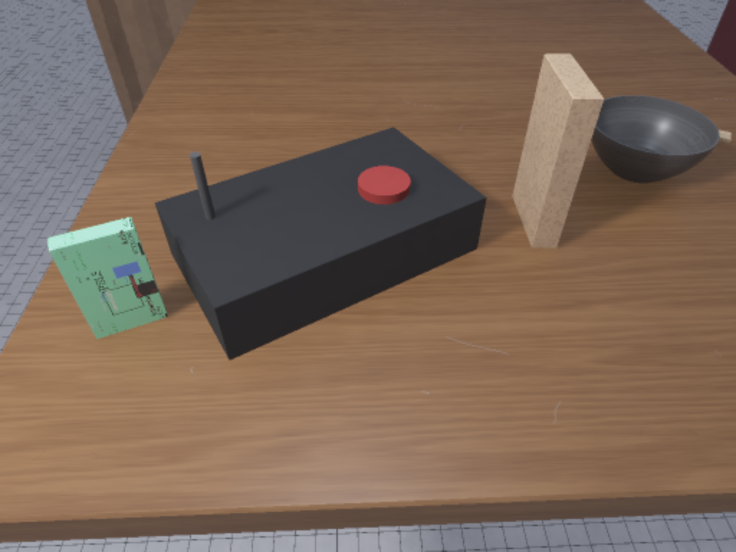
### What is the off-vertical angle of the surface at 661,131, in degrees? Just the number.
34

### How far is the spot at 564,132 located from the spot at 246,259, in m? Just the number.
0.224

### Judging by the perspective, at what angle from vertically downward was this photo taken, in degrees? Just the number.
46

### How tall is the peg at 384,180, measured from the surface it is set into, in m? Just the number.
0.008

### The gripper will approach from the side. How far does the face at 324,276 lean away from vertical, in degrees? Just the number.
0

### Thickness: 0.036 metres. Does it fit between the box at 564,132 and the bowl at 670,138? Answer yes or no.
yes

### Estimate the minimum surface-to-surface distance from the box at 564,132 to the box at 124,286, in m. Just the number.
0.277

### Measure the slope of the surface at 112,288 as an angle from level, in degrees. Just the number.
90

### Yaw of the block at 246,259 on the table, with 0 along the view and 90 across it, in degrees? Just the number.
58

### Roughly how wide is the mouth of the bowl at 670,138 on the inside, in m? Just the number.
0.104

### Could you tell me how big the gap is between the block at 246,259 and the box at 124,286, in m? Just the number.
0.021

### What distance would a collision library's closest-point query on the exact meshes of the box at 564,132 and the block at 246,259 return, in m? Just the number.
0.043

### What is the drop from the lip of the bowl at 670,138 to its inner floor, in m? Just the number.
0.040

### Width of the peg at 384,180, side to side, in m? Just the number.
0.038

